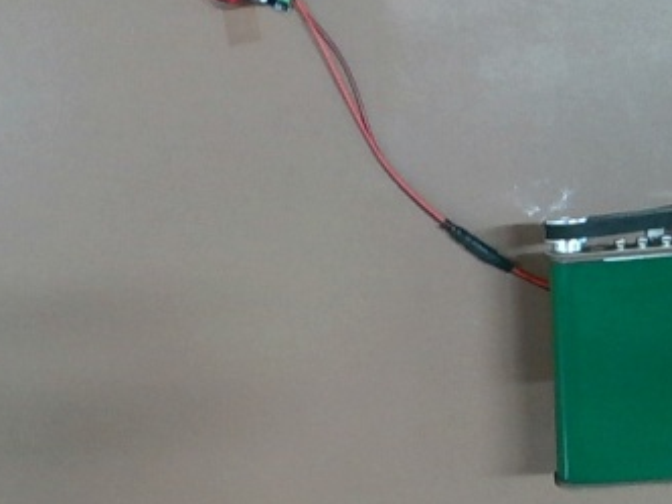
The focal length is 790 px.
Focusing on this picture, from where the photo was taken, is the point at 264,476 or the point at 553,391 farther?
the point at 264,476

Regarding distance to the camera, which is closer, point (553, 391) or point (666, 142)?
point (553, 391)

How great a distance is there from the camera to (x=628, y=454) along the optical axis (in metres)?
0.527

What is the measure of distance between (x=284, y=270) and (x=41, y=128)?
0.674ft

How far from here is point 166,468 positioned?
1.947ft

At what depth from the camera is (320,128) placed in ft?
1.844

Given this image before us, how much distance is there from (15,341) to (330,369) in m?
0.241

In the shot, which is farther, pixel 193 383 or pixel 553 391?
pixel 193 383

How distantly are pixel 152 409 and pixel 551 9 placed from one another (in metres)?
0.408

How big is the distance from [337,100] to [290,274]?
129 mm

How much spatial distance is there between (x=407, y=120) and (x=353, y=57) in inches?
2.31

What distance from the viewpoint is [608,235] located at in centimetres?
51.8

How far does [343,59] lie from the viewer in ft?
1.824

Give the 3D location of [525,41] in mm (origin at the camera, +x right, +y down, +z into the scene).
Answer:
(130, -146, 557)

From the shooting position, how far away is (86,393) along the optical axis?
584mm

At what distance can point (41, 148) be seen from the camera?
558 mm

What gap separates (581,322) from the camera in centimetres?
51.7

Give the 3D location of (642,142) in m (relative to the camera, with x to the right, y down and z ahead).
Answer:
(0.214, -0.077, 0.569)

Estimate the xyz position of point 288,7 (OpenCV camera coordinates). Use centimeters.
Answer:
(-3.4, -17.1, 54.9)

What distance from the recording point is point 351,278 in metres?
0.577

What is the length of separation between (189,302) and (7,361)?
0.149m
